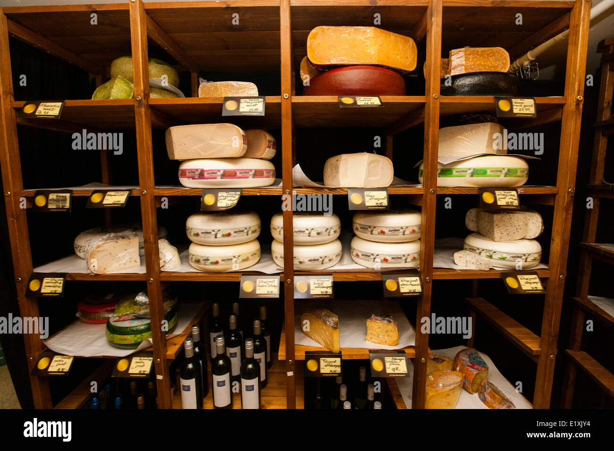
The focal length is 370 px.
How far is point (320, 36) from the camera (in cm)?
128.5
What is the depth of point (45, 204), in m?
1.322
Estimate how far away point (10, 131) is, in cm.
131.1
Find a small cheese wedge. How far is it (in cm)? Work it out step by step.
Position in the image: (321, 328)
Edges: (307, 312), (338, 351)
Apparent span = √((338 - 307)² + (351 - 312)²) = 50 px
Physical span ≈ 19.4 cm
Distance = focal length · physical span / apparent span = 370 · 19.4 / 50 = 143.6 cm
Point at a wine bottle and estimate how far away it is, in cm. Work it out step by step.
Position in the image: (221, 376)
Edges: (220, 334), (223, 408)
Apparent span = √((223 - 220)² + (408 - 334)²) = 74 px
Physical span ≈ 28.6 cm
Distance = focal length · physical span / apparent span = 370 · 28.6 / 74 = 143.0 cm
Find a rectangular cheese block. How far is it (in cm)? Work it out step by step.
Position in the image: (360, 48)
Edges: (307, 44), (416, 53)
Apparent span = √((416 - 307)² + (53 - 44)²) = 109 px
Physical span ≈ 38.0 cm
Distance = focal length · physical span / apparent span = 370 · 38.0 / 109 = 129.0 cm
